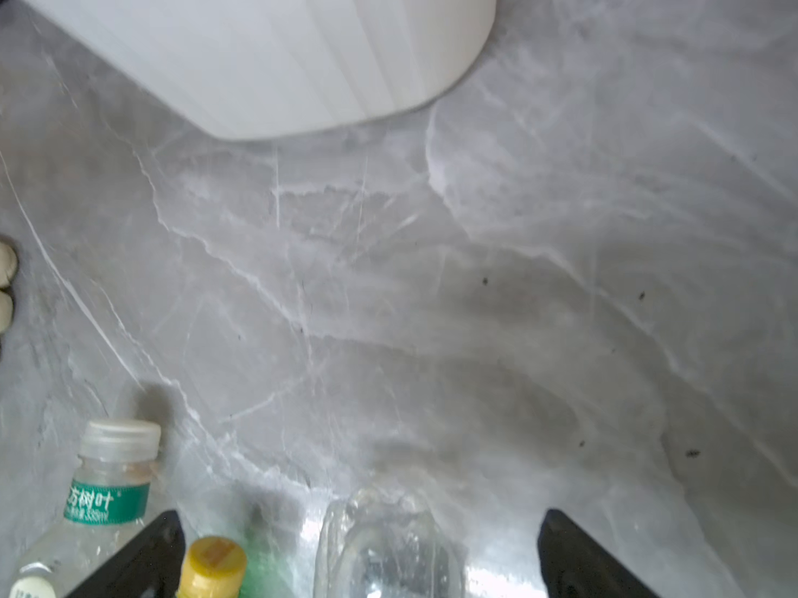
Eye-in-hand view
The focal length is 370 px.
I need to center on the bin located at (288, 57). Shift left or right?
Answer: left
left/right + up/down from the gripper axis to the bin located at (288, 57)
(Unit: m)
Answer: 0.030 meters left, 0.113 meters up
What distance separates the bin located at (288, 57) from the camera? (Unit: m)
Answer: 0.152 meters
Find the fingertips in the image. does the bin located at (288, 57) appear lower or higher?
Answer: higher
